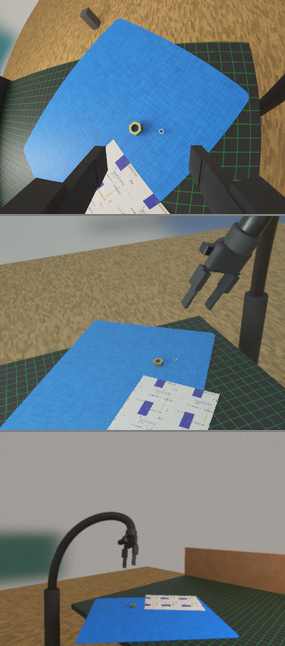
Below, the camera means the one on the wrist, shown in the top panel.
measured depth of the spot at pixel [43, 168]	41.5 centimetres
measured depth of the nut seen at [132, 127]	33.4 centimetres
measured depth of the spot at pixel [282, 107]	94.6 centimetres
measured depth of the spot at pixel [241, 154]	25.1 centimetres
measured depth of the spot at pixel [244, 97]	27.3 centimetres
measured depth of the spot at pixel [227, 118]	27.7 centimetres
